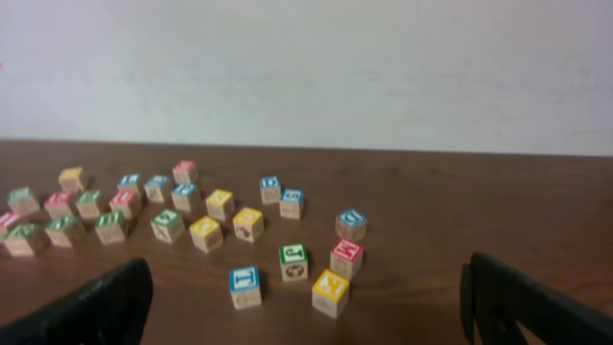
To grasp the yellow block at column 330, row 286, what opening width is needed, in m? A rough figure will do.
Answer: Maybe 0.03 m.
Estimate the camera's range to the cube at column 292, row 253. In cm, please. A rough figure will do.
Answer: Approximately 36 cm.
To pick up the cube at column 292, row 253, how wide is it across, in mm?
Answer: It's about 30 mm across.
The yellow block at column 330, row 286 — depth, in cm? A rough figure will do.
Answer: The yellow block at column 330, row 286 sits about 32 cm away.
